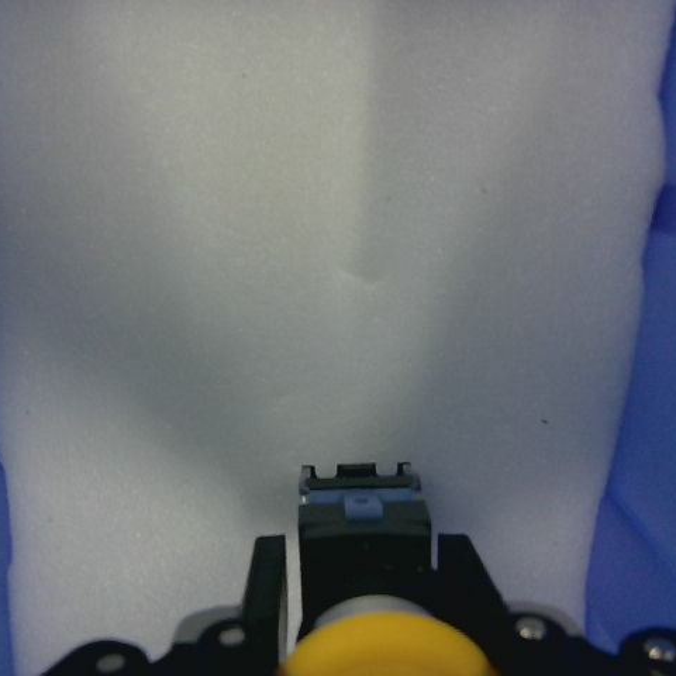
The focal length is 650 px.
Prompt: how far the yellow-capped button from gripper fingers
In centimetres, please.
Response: 4.8

